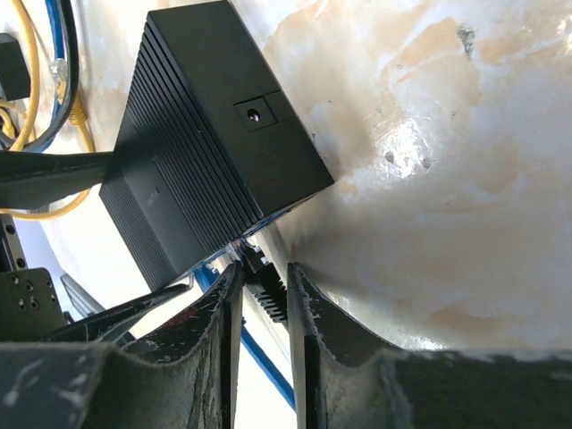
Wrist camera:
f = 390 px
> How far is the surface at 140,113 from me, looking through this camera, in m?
approximately 0.136 metres
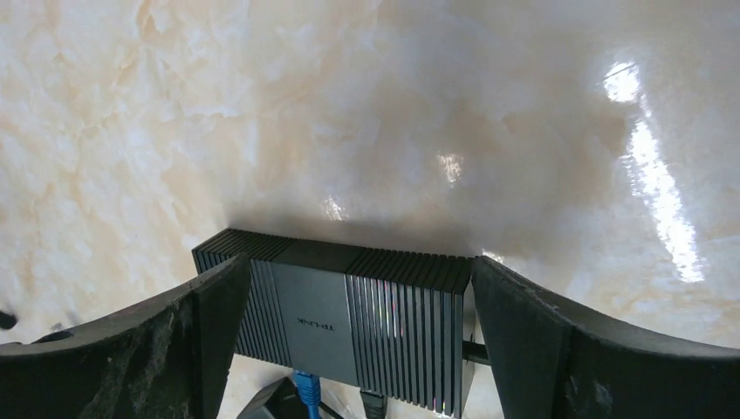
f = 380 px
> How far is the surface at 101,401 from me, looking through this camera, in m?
approximately 0.066 metres
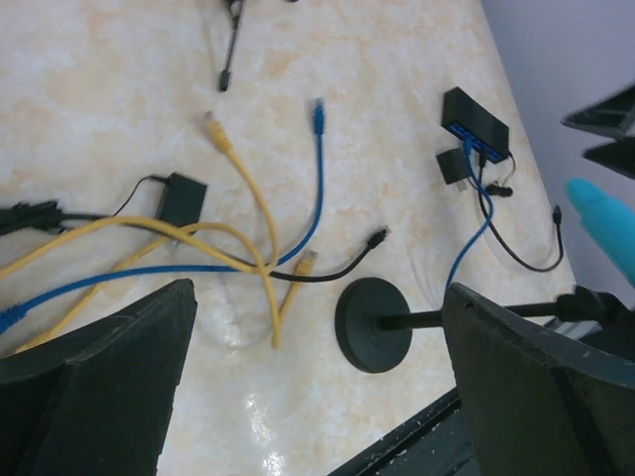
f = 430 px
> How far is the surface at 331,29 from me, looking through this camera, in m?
approximately 0.582 metres
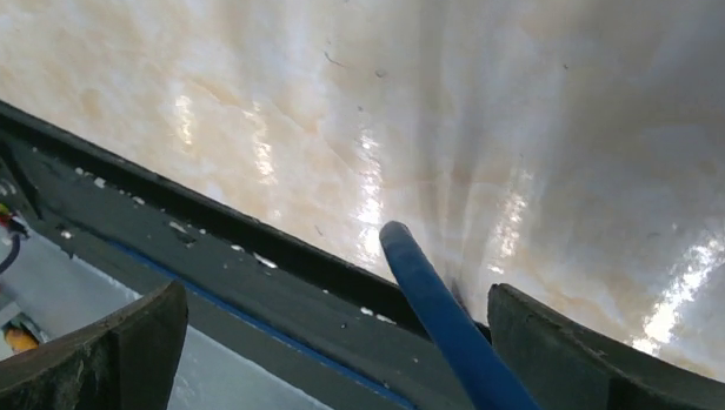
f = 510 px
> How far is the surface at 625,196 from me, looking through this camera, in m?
approximately 0.133 metres
